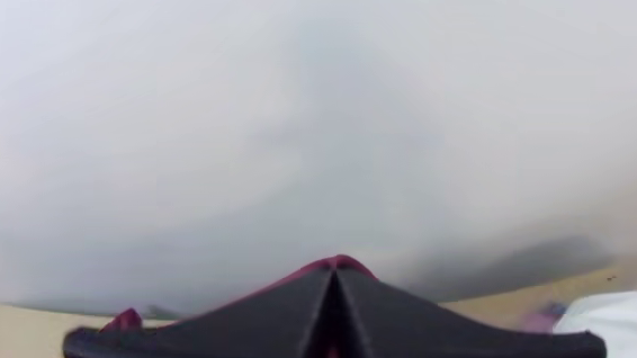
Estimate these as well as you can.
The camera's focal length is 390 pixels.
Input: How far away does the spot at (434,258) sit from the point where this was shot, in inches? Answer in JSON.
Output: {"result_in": 20.1}
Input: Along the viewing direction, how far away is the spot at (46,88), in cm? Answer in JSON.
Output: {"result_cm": 32.7}
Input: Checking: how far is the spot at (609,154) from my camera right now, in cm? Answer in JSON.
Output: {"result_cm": 41.1}
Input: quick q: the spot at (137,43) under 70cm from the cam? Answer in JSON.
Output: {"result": true}
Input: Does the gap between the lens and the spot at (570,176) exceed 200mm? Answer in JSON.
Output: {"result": true}
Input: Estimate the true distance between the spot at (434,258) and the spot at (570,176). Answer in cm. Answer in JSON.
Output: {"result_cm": 21.9}
